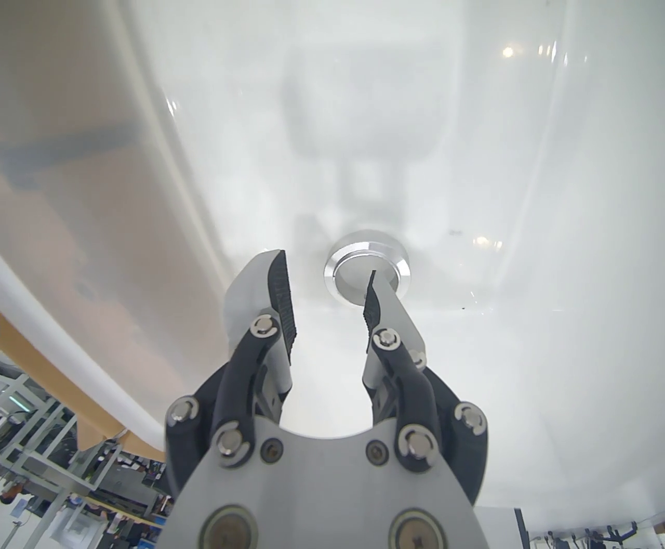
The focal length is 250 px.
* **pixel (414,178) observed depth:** 12.0 cm
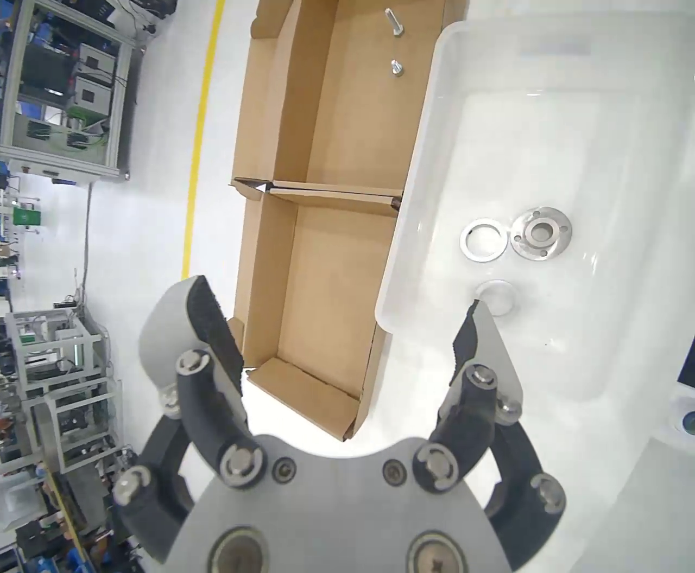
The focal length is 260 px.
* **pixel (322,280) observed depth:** 43.0 cm
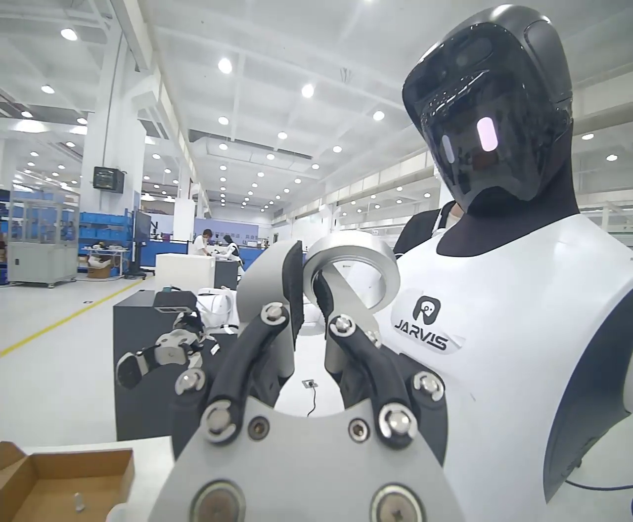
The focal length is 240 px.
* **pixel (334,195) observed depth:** 829.5 cm
